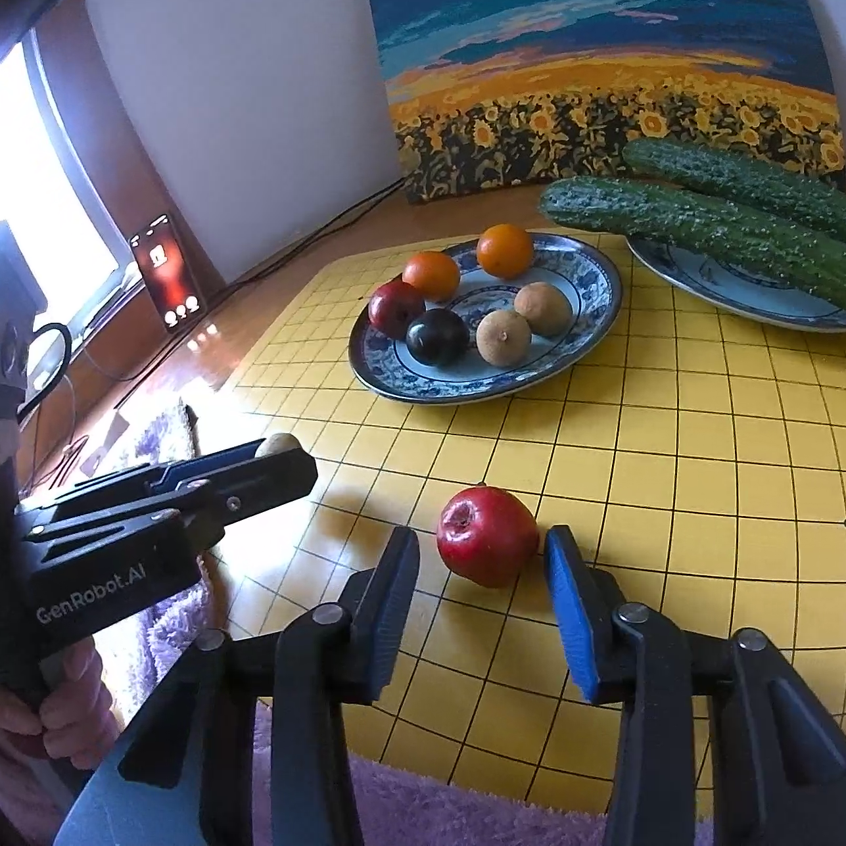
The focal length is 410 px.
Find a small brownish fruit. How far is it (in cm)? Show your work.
Pixel: (542, 304)
Opposite edges: (525, 286), (563, 330)
Apparent span = sqrt((563 - 525)^2 + (330 - 286)^2) = 58 px
Real span: about 2.7 cm
Distance = focal length * real span / apparent span = 410 * 2.7 / 58 = 19.1 cm
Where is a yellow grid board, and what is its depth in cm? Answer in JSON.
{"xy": [710, 452], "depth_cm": 13.5}
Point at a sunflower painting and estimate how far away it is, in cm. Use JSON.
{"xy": [506, 87], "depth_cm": 30.0}
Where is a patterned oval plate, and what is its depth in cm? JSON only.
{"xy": [572, 265], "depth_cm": 21.9}
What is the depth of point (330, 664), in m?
0.067
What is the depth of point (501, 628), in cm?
11.8
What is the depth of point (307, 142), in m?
0.392
